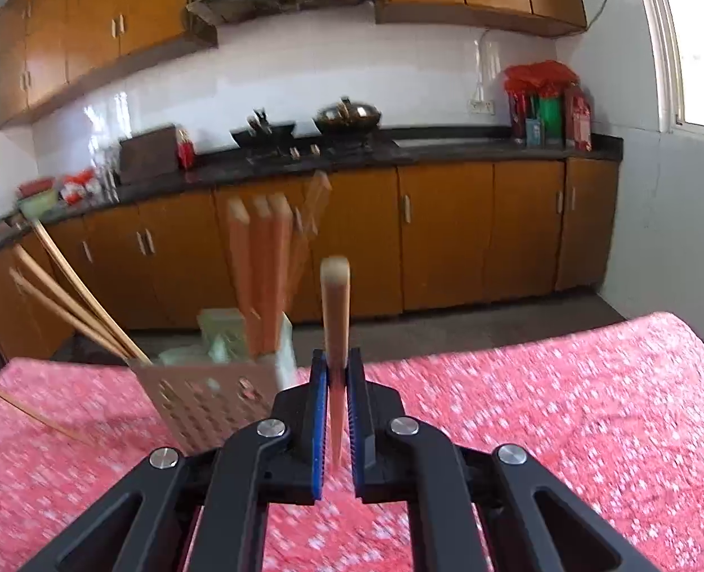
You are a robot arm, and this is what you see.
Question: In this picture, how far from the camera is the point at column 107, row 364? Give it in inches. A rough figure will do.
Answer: 57 in.

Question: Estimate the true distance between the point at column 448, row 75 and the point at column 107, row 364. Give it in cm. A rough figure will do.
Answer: 241 cm.

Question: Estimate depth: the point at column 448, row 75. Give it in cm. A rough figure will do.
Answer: 163 cm.

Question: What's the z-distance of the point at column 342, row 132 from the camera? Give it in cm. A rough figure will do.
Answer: 145 cm.

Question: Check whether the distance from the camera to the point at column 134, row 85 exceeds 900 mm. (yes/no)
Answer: Yes.

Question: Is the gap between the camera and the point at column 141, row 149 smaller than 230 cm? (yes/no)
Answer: Yes.

